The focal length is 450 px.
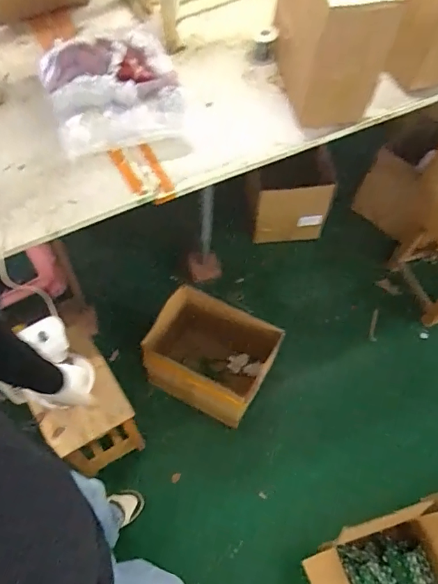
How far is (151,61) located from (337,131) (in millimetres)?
470

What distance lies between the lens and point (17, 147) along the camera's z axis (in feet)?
3.48

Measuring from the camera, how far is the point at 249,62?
1.26 meters

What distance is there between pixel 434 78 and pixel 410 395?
0.95 meters

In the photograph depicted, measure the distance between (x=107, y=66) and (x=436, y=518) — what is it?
1.35 m

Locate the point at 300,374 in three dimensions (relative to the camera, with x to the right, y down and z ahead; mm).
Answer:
(269, 290, 1545)

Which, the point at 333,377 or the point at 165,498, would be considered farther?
the point at 333,377

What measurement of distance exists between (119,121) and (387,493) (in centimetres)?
138.2

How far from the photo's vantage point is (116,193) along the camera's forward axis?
1004 mm

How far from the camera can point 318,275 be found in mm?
1703

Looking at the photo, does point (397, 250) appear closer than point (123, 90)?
No

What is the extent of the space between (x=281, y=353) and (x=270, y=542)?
0.60 metres

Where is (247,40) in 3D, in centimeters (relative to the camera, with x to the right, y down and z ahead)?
(6.1, -61.8, 128.1)

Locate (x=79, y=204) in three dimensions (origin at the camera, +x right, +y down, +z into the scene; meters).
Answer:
(-0.302, -0.178, 0.989)

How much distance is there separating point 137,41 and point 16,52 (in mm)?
291

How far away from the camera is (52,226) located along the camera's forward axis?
0.96 meters

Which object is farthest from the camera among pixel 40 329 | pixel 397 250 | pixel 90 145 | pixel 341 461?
pixel 397 250

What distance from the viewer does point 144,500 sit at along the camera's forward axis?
1.26 meters

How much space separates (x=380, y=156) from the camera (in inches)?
63.13

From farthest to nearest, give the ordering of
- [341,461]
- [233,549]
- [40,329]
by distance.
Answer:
[341,461] → [233,549] → [40,329]

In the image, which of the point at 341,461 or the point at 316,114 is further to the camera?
the point at 341,461

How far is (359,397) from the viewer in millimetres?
1548

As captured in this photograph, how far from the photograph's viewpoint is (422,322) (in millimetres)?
1571
